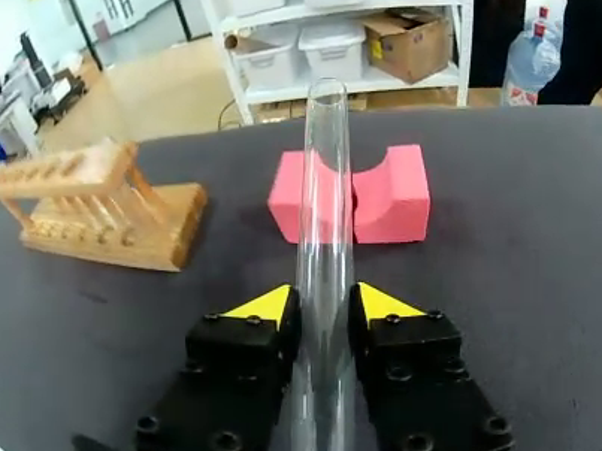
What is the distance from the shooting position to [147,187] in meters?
0.215

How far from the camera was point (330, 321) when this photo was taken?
0.111 metres

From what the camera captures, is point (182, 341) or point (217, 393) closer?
point (217, 393)

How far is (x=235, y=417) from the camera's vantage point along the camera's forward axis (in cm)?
5.8

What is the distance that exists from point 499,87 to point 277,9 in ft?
4.077

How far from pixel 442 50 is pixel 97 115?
2.819m

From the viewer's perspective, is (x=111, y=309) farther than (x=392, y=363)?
Yes

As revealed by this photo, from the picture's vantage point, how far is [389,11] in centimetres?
123.1

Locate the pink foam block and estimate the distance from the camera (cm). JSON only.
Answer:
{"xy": [383, 196], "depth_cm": 16.1}

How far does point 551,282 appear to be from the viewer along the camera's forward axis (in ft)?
0.446

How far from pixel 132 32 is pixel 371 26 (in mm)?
3451

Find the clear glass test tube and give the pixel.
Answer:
[320, 215]

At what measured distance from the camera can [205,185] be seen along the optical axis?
24.7 centimetres

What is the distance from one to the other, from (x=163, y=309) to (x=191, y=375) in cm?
13.4

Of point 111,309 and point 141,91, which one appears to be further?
point 141,91

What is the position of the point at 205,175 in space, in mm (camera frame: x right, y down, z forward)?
(-81, -40, 255)

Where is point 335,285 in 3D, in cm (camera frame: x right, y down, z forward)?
(1.2, 2.3, 11.6)

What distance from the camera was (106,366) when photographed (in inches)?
6.62

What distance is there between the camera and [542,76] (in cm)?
95.7
